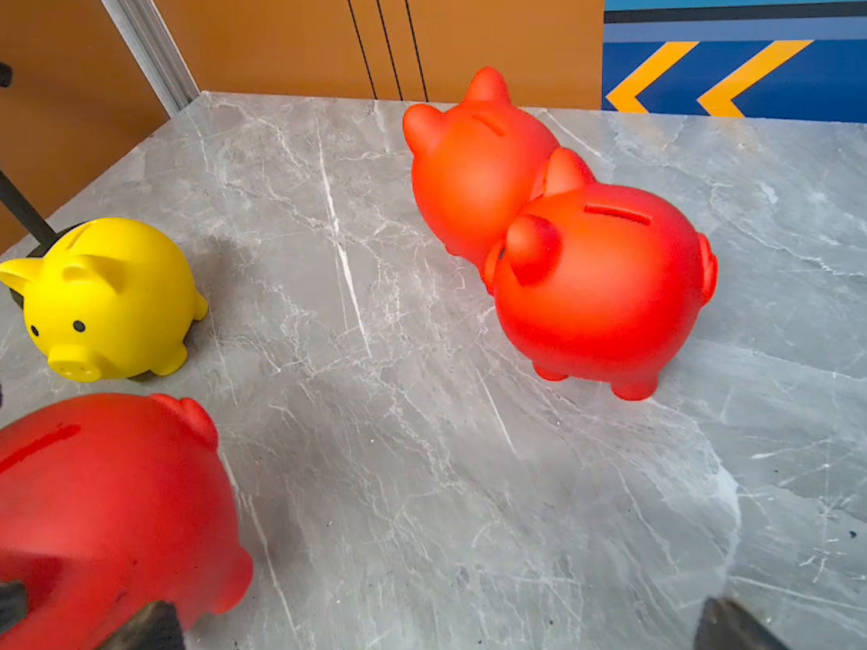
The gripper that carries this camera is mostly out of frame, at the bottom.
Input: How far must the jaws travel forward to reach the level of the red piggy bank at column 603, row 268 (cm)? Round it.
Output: About 18 cm
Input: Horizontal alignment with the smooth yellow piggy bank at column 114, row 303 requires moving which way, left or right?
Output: Left
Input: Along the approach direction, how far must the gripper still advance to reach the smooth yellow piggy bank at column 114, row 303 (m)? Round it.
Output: About 0.25 m
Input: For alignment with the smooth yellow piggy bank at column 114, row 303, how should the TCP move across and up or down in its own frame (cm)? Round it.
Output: Left by 22 cm; down by 5 cm
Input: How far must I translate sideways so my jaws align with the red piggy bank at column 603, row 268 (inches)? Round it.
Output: Right by 3 in
